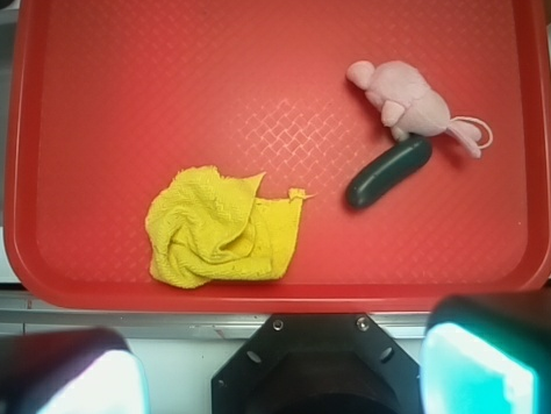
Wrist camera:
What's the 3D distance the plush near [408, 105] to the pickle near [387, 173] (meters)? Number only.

0.048

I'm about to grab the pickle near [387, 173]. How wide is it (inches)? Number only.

1.0

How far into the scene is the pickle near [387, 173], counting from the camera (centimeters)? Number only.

26.6

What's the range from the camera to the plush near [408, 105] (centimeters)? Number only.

25.7

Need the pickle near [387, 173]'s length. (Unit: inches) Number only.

2.9

